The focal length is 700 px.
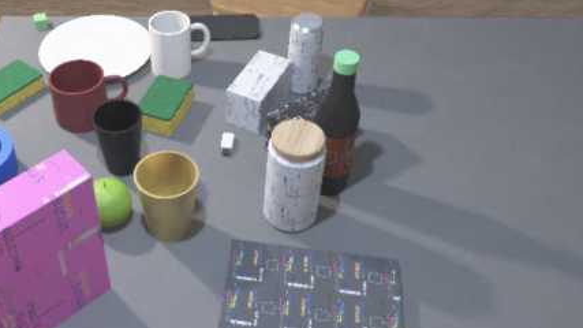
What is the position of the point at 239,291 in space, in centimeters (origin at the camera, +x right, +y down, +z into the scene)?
(-6.6, 16.3, 89.8)

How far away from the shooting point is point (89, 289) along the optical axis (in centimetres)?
86.5

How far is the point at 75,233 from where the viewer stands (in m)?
0.781

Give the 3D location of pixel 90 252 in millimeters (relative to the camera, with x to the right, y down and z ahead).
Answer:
(-241, 108, 824)

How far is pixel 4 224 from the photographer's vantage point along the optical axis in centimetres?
69.0

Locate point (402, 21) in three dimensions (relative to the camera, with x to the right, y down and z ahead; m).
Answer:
(0.208, -0.273, 1.381)

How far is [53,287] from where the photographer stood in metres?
0.806

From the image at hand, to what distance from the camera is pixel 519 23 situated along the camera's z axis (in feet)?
4.582

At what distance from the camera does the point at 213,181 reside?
1052 millimetres

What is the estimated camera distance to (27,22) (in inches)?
51.30

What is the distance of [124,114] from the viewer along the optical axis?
1.025 m

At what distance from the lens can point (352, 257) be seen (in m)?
0.953

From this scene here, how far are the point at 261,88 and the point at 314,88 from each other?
5.41 inches
